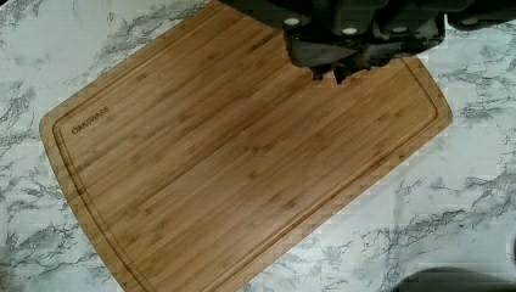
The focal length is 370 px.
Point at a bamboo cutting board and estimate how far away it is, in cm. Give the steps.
Pixel: (244, 164)
Edges: (171, 29), (309, 231)
Size in the image = sqrt((309 - 171)^2 + (231 - 29)^2) = 245 px
Actual size: about 29.2 cm
Distance = focal length * actual size / size in the image = 370 * 29.2 / 245 = 44.1 cm
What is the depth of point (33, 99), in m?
0.468
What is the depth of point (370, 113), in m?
0.430
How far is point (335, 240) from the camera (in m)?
0.413
